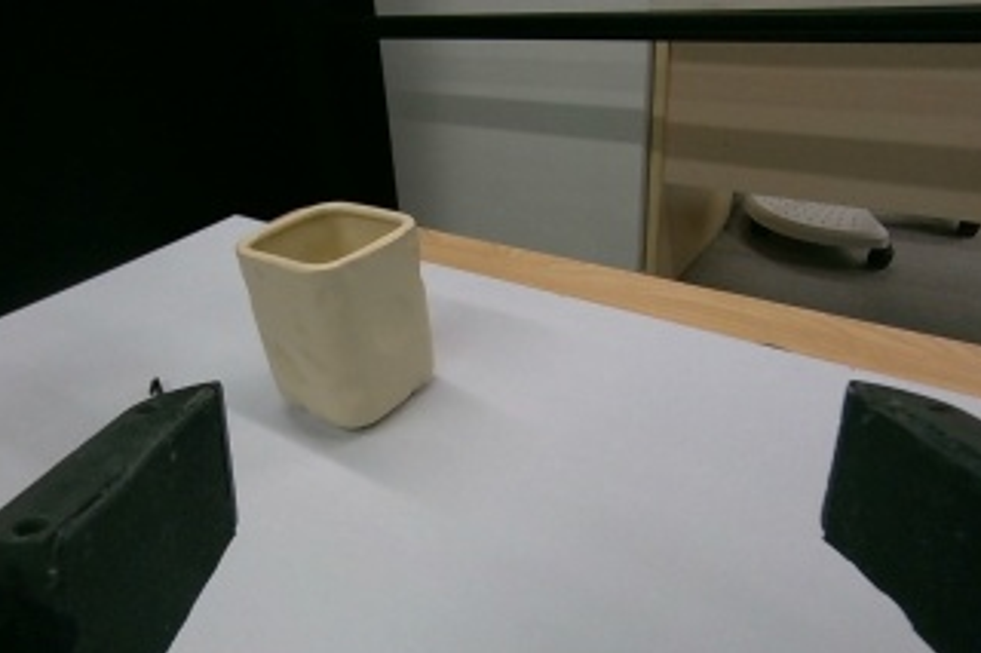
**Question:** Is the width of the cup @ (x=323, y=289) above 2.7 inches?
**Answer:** yep

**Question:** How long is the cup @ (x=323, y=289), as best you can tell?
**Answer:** 5.3 inches

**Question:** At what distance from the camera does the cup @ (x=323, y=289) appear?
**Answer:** 13.0 inches

